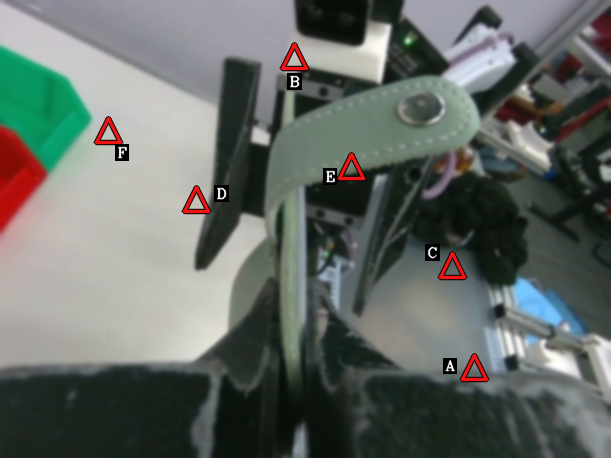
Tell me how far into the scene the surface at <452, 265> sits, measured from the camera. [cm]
87.8 centimeters
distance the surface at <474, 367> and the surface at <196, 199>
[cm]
56.8 centimeters
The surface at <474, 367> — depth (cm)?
74.2 centimeters
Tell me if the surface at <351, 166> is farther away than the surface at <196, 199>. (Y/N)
N
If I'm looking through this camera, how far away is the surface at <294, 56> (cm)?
25.3 centimeters
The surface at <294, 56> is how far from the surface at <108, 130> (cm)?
48.0 centimeters
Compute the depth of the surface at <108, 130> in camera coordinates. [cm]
62.8 centimeters
